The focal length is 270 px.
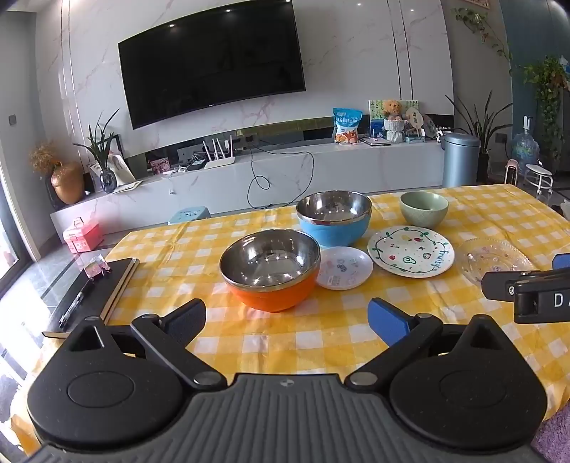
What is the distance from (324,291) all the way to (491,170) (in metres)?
2.22

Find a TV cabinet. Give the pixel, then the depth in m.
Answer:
[285, 178], 1.567 m

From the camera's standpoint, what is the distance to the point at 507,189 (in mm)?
560

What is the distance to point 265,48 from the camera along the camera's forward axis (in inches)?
51.46

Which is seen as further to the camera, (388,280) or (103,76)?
(103,76)

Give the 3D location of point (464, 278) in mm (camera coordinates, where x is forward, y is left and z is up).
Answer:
(321, -259, -59)

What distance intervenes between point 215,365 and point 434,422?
0.28 m

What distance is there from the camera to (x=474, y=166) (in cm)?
131.1

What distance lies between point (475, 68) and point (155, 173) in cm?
264.3

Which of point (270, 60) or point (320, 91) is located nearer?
point (270, 60)

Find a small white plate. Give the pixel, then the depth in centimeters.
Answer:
(343, 268), 38.6 centimeters

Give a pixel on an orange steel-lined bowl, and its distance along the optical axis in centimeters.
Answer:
(269, 269), 34.9 centimeters

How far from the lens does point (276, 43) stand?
1291 mm

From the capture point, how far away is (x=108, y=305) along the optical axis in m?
0.35

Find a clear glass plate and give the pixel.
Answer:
(495, 259)

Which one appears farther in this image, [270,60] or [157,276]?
[270,60]

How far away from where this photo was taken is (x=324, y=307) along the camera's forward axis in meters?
0.33

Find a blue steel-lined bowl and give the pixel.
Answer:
[334,218]

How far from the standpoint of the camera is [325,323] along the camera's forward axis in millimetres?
304

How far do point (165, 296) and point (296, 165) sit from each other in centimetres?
128.7

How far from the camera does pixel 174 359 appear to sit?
6.8 cm

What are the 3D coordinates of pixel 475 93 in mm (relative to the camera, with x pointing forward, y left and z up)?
(1473, -1504, 1147)

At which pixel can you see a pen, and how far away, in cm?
[72, 308], 32.8 cm
